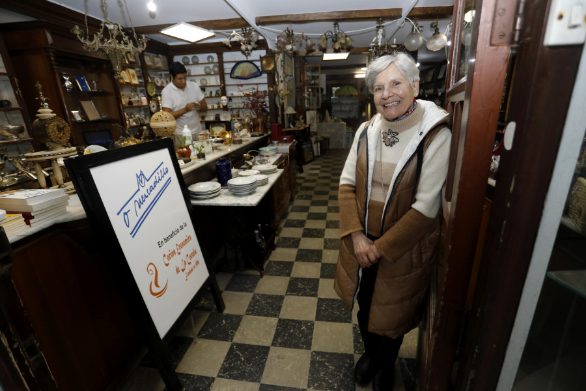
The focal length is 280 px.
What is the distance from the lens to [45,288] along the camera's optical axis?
4.30ft

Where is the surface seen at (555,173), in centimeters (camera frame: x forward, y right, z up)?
(49, 46, 4)

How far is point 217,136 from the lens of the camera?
13.0 feet

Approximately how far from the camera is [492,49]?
542 mm

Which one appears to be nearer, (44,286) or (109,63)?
(44,286)

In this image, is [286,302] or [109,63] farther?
[109,63]

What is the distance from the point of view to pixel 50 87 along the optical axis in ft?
13.4

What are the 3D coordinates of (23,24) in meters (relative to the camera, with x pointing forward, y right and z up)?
(3.85, -3.76, 2.38)

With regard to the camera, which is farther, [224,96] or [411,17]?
[224,96]

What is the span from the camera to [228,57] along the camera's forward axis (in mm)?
7035

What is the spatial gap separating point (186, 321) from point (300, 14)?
539cm

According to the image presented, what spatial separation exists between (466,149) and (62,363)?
1.94 m

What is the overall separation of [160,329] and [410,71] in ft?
5.94

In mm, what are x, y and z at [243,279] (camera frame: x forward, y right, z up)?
(2725, -486, -827)

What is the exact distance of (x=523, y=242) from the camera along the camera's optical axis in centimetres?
53

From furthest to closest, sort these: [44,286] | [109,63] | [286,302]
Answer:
[109,63] → [286,302] → [44,286]

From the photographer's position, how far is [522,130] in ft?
1.61

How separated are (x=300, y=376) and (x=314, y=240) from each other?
1.82m

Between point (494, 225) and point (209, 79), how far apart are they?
775cm

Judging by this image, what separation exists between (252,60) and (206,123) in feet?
6.62

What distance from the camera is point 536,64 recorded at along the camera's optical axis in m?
0.46

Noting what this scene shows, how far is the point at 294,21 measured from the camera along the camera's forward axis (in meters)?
5.23

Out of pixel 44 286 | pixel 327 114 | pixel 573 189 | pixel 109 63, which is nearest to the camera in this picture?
pixel 573 189
